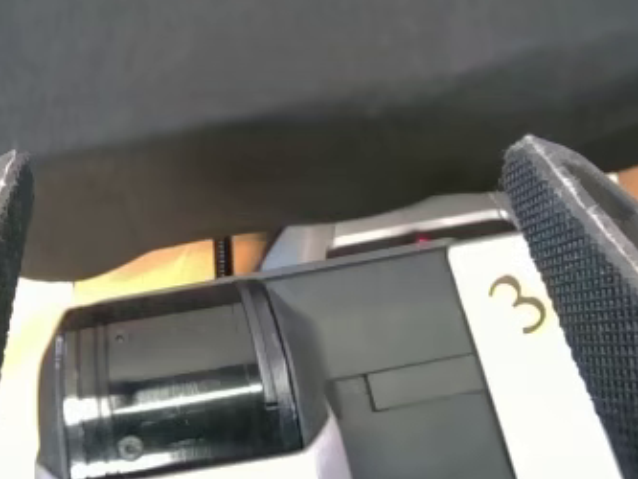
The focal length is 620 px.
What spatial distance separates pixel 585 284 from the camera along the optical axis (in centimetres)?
11.0

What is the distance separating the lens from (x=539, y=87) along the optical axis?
0.439 m

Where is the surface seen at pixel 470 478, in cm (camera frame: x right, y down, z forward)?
(7.2, 11.7, 32.1)

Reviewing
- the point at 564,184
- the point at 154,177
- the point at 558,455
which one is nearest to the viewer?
the point at 564,184

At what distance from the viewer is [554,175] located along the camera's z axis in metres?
0.120

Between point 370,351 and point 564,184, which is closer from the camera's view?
point 564,184

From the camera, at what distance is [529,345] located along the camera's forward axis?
13.63 inches

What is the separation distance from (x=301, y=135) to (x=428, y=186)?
0.424 feet

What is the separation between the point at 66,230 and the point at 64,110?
8.7 cm

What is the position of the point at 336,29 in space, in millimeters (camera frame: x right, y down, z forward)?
(10, -138, 418)

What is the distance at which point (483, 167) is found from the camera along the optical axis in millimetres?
476

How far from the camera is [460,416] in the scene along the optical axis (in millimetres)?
330

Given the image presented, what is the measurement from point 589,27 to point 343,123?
7.17 inches

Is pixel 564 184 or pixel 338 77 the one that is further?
pixel 338 77

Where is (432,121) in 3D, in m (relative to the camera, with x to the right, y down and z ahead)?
(0.070, -0.076, 0.423)

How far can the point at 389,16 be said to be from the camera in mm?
428

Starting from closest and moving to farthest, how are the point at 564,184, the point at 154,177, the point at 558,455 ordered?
the point at 564,184, the point at 558,455, the point at 154,177

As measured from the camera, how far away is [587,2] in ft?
1.508

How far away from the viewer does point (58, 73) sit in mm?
369

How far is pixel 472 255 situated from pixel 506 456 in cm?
10.4

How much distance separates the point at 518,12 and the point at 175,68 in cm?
23.3

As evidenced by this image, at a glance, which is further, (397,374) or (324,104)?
(324,104)

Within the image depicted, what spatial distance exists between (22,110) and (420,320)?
0.266 m
